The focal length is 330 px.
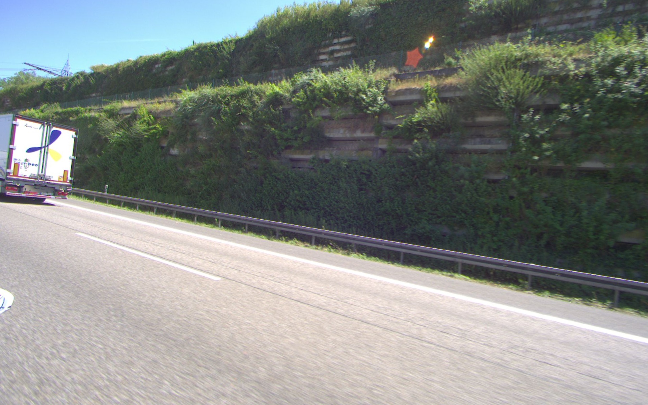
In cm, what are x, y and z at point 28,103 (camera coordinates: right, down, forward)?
(-5463, -1912, 6118)

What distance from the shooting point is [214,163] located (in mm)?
22238

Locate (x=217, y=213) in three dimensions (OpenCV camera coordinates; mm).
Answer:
(-5529, 83, 17067)

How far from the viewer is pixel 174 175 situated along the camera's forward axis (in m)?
24.3

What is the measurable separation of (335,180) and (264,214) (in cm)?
463

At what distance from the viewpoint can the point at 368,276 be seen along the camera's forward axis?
8.71 meters

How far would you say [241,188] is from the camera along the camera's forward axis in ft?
66.1

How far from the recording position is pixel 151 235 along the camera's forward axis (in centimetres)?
1115

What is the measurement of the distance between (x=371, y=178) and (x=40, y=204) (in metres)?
17.0

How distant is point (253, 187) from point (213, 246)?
9.46m

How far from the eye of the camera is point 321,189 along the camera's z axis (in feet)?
56.9

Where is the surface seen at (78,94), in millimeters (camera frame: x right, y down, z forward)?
(-36818, -16788, 49539)

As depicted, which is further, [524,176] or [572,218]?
[524,176]

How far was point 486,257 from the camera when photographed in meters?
10.4

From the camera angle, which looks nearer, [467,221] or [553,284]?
[553,284]

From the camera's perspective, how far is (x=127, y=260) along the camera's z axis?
22.4 ft

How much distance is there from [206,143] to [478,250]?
62.2 feet

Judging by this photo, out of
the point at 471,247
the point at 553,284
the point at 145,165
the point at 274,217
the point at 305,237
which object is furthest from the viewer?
the point at 145,165

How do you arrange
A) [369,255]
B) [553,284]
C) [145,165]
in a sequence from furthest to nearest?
1. [145,165]
2. [369,255]
3. [553,284]

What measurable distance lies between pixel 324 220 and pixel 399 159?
455cm

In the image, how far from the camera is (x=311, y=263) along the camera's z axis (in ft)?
33.0

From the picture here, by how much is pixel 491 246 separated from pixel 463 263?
2.36 meters

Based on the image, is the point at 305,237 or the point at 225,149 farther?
the point at 225,149
